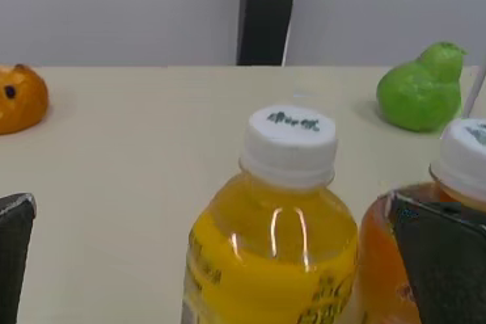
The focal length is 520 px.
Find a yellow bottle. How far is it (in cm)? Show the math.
Location: (266, 291)
Endpoints: (185, 276), (349, 291)
Size in the image = sqrt((349 - 185)**2 + (291 - 276)**2) = 165 px
Physical size ~ 5.8 cm
Depth = focal length * physical size / size in the image = 520 * 5.8 / 165 = 18.3 cm
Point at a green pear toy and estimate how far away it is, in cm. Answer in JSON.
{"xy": [419, 87], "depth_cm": 48.0}
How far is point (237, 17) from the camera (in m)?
0.763
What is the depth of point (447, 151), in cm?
16.7
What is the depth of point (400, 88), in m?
0.490
